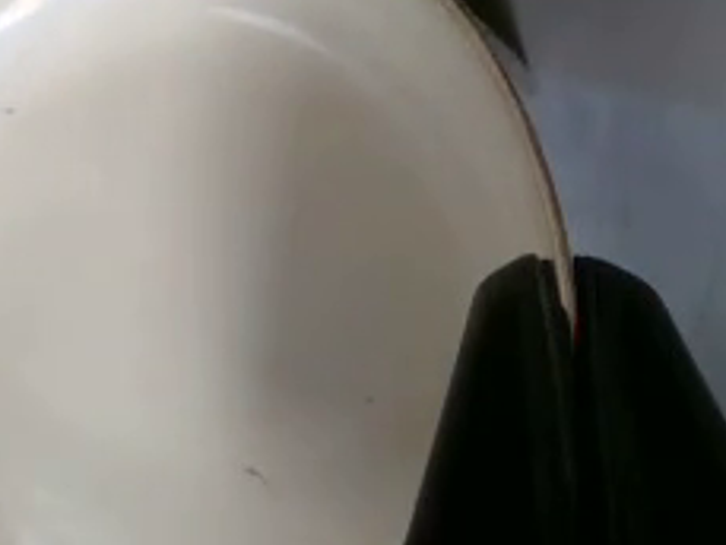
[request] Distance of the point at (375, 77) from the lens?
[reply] Roughly 0.166 m from the viewpoint.
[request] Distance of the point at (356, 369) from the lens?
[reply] Roughly 0.174 m from the viewpoint.
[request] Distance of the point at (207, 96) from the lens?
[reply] Roughly 0.179 m from the viewpoint.
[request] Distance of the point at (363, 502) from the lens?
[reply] Roughly 0.175 m from the viewpoint.
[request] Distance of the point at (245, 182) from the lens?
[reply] Roughly 0.179 m from the viewpoint.
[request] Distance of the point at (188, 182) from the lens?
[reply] Roughly 0.183 m from the viewpoint.
